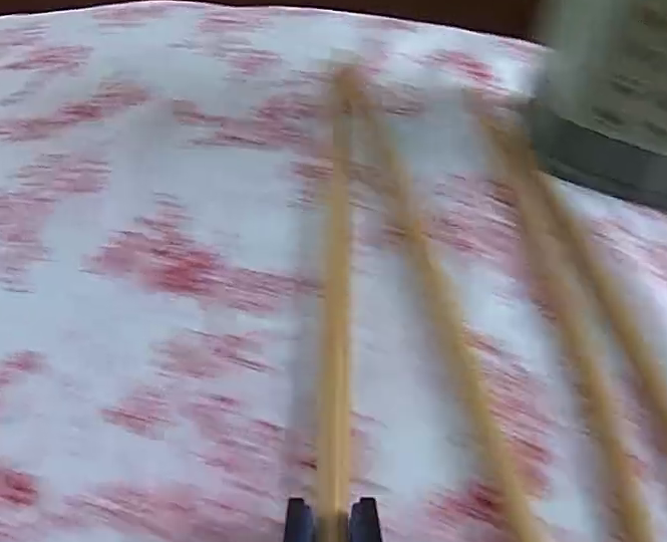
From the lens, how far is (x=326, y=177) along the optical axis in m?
0.21

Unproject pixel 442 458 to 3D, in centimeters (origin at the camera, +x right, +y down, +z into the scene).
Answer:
(2.6, 4.3, 13.7)

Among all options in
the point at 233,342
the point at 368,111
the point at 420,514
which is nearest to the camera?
the point at 420,514

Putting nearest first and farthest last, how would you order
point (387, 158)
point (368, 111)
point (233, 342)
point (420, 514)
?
1. point (420, 514)
2. point (233, 342)
3. point (387, 158)
4. point (368, 111)

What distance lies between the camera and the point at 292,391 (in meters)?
0.15

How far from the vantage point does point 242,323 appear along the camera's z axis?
6.25 inches

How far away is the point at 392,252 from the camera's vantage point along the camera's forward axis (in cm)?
18.4

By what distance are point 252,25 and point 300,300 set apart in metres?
0.18

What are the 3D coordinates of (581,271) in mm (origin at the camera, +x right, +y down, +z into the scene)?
(80, -2, 188)

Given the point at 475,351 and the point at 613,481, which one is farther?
the point at 475,351

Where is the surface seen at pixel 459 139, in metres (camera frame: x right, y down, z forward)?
(0.049, -0.052, 0.233)

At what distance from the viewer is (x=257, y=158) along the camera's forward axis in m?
0.21

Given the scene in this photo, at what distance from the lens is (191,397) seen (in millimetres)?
141

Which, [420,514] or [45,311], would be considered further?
[45,311]

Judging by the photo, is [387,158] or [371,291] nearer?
[371,291]

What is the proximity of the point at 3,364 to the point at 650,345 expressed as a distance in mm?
184

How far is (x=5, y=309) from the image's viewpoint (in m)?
0.15

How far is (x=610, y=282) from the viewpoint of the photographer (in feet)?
0.60

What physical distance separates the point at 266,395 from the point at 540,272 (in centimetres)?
9.5

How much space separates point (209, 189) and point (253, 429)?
8.9cm

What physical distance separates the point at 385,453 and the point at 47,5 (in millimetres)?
1427

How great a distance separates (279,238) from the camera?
0.599 ft
